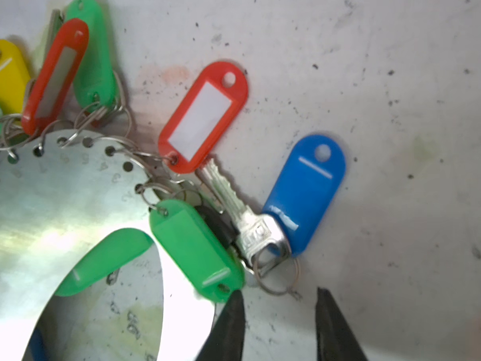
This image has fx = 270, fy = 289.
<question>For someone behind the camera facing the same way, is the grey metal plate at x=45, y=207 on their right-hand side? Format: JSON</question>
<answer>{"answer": "no"}</answer>
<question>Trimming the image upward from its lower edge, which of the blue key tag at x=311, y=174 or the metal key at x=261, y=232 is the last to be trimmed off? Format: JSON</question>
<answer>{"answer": "the blue key tag"}</answer>
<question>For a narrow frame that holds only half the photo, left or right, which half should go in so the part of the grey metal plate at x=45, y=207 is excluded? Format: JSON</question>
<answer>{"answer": "right"}</answer>
